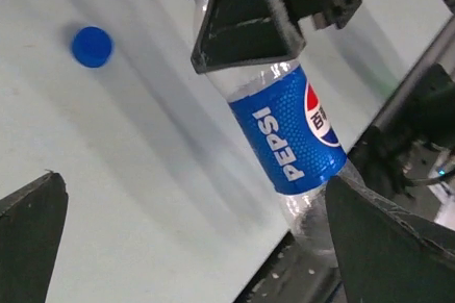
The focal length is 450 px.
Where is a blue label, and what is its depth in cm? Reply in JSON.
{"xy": [280, 115], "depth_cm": 28.4}
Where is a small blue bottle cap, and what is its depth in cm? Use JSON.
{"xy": [91, 44], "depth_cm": 33.9}
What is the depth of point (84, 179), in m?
0.312
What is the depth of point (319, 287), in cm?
37.7
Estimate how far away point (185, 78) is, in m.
0.381
